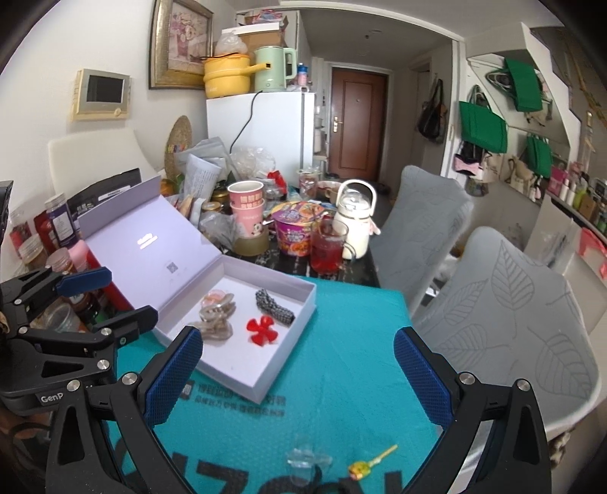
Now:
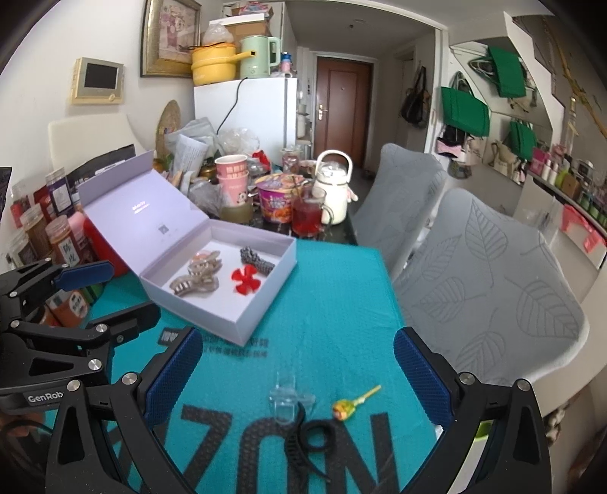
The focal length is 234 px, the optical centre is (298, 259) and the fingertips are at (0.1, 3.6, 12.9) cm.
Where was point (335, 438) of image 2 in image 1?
out of view
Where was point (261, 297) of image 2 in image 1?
[278, 350]
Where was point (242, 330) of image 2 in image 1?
[258, 385]
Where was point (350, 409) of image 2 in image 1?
[366, 471]
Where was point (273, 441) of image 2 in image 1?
out of view
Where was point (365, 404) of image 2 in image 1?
[380, 464]
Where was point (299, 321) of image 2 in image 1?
[318, 377]
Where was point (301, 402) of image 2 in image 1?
[318, 464]
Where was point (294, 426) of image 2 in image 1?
[310, 488]
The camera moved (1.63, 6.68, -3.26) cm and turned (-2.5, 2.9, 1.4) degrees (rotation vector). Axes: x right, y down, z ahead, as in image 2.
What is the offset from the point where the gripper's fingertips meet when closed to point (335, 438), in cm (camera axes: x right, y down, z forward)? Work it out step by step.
In image 1: out of view, so can't triangulate
Depth: about 20.1 cm
Right of the camera: about 4.1 cm
Down from the camera: about 19.9 cm
Offset = (right, down, depth) - fingertips = (4.1, 19.9, 20.1) - (0.1, 3.6, 12.9) = (4.0, 16.3, 7.2) cm
Would closing now pinch that exact spot? no
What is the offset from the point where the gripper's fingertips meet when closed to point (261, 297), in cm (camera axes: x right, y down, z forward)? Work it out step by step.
In image 1: (278, 350)
Lens distortion: too large to triangulate
Depth: about 35.5 cm
Right of the camera: about -5.7 cm
Down from the camera: about 5.9 cm
Offset = (right, down, depth) - fingertips = (-5.7, 5.9, 35.5) - (0.1, 3.6, 12.9) = (-5.8, 2.3, 22.6) cm
Would closing now pinch that exact spot? no
